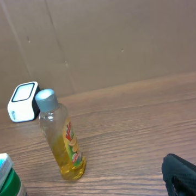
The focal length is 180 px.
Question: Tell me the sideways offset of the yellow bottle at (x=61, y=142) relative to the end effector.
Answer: left 29 mm

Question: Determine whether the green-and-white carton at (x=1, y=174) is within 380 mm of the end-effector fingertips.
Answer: yes

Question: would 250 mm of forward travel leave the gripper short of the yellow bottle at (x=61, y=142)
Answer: no

